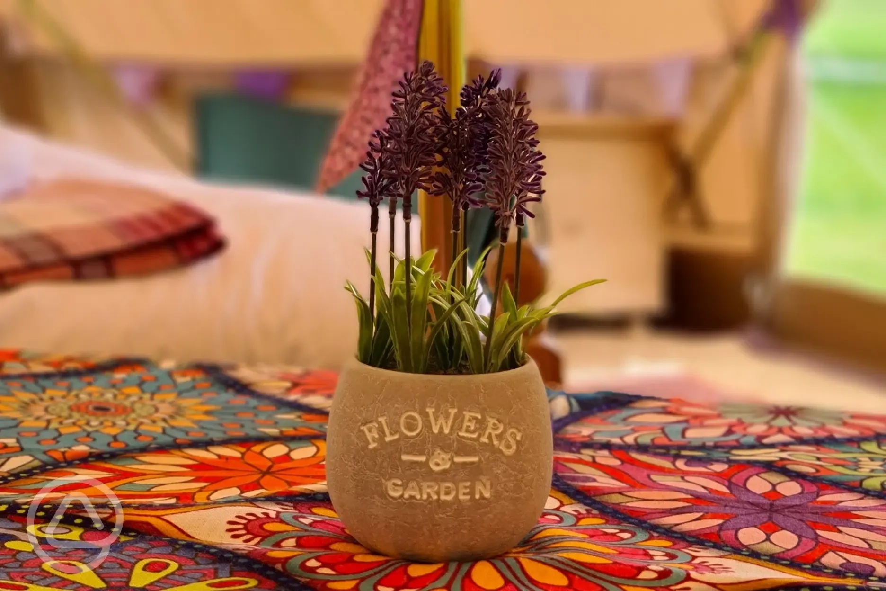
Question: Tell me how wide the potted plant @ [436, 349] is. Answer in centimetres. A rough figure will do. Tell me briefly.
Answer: Approximately 12 centimeters.

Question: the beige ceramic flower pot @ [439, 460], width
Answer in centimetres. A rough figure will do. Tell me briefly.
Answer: About 11 centimeters, judging by the image.

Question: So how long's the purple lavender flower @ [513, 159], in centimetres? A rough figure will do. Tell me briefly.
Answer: around 7 centimeters

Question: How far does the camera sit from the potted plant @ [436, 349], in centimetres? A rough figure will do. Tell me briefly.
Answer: Depth: 72 centimeters.

